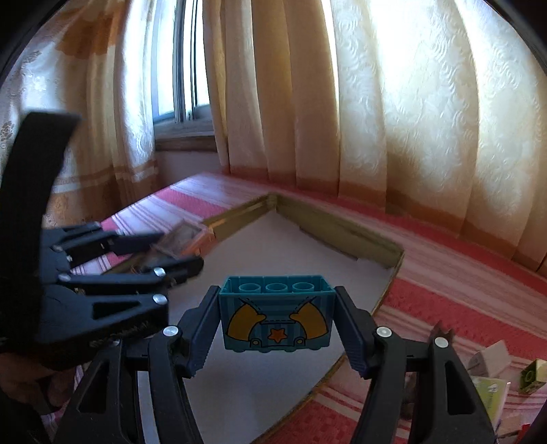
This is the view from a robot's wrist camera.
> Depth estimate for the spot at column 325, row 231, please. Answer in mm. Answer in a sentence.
It's roughly 259 mm from the lens.
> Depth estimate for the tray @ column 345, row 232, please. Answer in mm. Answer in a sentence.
It's roughly 238 mm from the lens.
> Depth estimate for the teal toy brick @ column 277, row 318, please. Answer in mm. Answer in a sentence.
It's roughly 102 mm from the lens.
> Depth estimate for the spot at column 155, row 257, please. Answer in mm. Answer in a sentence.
It's roughly 150 mm from the lens.
